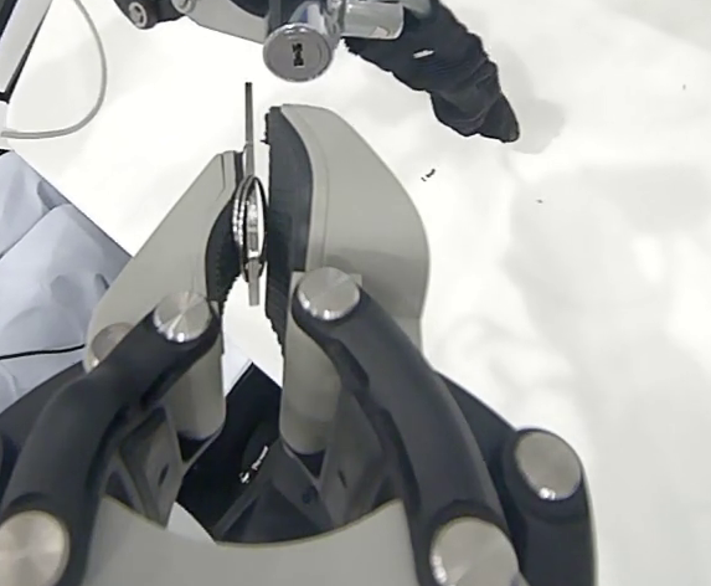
The keyhole at (297,55) sits 15.4 centimetres from the camera.
Of pixel (303,194) and pixel (462,327), the camera is closer to pixel (303,194).
Straight-line distance, pixel (376,405) to the keyhole at (297,55): 11.0 centimetres.
Pixel (303,194) lies at a distance from pixel (632,505) of about 39.6 centimetres.
